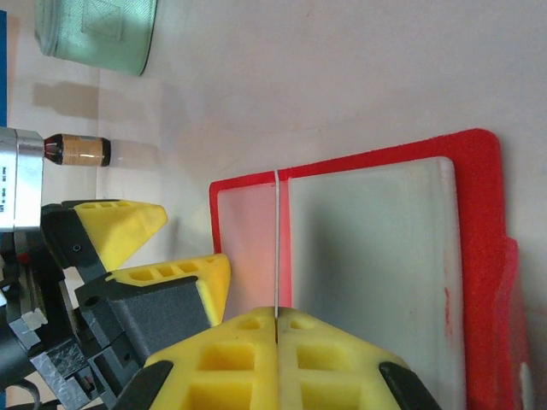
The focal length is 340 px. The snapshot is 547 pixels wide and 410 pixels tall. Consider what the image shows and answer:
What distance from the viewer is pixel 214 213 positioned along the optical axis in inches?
8.77

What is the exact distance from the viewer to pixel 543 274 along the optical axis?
0.082m

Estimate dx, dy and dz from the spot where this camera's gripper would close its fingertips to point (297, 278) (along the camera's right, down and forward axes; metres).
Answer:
(0.010, 0.000, 0.060)

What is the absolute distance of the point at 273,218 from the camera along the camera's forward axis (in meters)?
0.169

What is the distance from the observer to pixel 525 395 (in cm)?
8.4

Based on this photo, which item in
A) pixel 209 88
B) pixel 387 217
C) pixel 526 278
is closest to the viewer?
pixel 526 278

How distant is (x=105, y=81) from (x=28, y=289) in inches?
18.21

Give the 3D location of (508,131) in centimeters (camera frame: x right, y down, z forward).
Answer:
(6.3, -2.0, 8.8)

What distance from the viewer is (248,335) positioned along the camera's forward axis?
7.5 centimetres

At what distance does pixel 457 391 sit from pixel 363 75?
109 mm

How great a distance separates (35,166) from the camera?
145mm

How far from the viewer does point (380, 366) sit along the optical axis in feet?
0.206

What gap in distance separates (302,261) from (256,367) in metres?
0.089

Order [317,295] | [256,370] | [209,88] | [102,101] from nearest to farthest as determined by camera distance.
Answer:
1. [256,370]
2. [317,295]
3. [209,88]
4. [102,101]

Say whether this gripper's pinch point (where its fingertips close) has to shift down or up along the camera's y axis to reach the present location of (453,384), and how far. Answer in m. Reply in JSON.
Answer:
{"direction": "down", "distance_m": 0.019}

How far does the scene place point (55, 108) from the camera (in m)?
0.575

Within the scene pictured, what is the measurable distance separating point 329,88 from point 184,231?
0.170m

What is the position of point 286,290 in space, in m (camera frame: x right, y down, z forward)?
(0.007, 0.041, 0.160)

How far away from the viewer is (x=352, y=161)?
0.425 ft

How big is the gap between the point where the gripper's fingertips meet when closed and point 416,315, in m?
0.047

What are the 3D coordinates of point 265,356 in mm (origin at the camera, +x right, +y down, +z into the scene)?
(-1, 30, 67)

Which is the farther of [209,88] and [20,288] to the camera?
[209,88]

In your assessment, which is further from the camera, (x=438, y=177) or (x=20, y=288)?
(x=20, y=288)

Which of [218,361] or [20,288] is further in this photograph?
[20,288]

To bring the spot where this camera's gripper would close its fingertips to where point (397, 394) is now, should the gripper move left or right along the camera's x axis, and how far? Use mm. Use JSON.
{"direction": "right", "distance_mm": 19}

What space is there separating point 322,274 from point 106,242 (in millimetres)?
175

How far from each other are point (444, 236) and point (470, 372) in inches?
1.53
